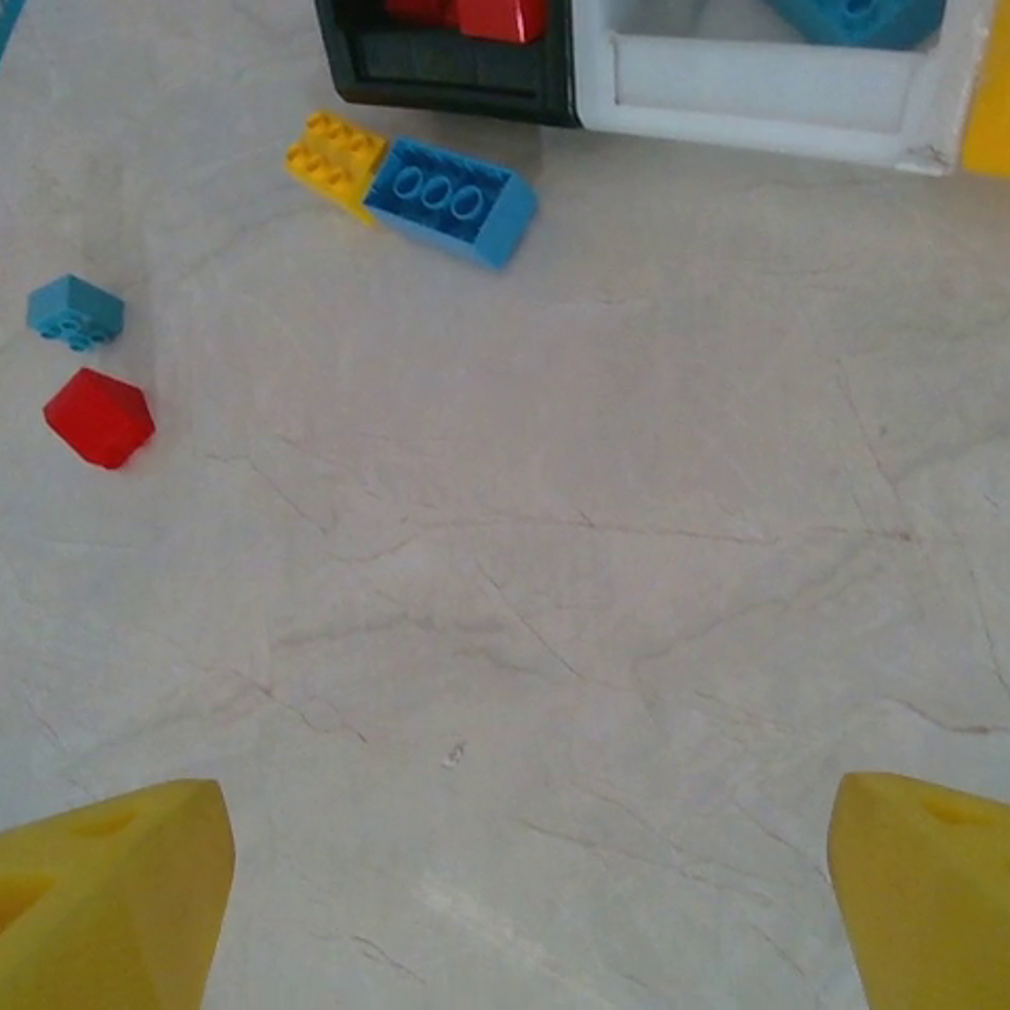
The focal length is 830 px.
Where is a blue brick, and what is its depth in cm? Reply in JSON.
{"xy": [461, 205], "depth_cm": 31.0}
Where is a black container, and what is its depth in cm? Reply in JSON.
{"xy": [386, 62], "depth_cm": 32.4}
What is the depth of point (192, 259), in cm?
40.9
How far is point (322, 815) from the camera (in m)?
0.301
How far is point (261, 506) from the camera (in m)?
0.350
